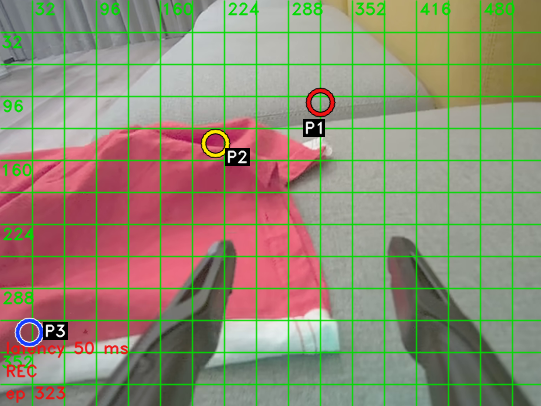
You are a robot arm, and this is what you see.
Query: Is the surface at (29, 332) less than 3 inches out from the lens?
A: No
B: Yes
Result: A
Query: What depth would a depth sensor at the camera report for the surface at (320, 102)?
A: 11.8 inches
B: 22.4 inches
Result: B
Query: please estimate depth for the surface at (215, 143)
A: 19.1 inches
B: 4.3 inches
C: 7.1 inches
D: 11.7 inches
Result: D
